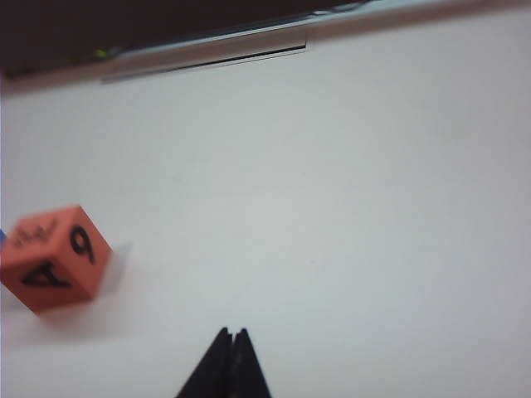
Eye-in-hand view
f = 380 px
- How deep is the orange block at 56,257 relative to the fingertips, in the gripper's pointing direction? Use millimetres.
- The orange block at 56,257: 128 millimetres.
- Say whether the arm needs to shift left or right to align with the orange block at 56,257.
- Easy: left.
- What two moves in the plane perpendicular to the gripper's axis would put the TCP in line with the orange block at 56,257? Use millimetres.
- Go 135 millimetres to the left and 82 millimetres down.
